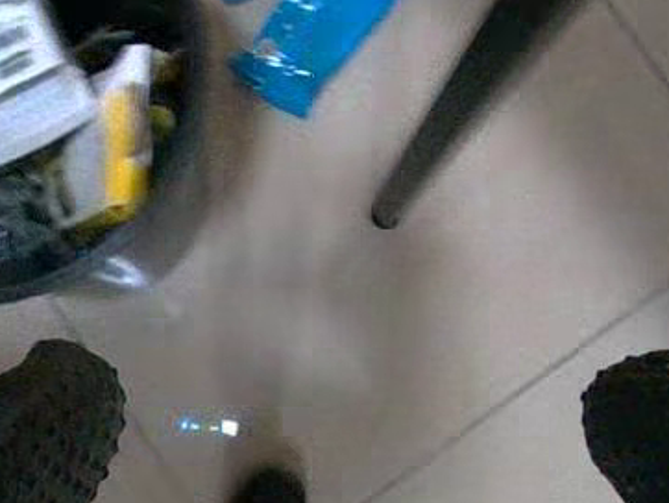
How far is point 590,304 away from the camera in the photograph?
26.18 inches

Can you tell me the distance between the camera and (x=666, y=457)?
86 millimetres

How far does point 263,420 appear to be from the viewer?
63.6cm

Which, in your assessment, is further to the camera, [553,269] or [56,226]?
[553,269]

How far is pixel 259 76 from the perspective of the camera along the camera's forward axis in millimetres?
648

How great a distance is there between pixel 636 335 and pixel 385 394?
0.758 ft

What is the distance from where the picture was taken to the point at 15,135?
1.638ft

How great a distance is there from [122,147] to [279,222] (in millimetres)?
194

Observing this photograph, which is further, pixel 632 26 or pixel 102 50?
pixel 632 26

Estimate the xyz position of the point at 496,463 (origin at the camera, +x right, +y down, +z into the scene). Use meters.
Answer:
(0.140, 0.185, 0.642)

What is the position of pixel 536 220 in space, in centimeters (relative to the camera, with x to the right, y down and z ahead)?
(17.8, -2.6, 66.9)

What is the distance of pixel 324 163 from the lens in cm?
66.0

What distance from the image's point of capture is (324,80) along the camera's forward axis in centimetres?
65.7

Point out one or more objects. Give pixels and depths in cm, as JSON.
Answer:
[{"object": "blue wrapper", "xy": [324, 17], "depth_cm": 64.2}]

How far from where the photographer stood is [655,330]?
667 mm

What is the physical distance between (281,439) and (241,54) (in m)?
0.335

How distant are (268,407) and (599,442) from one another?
0.555 m
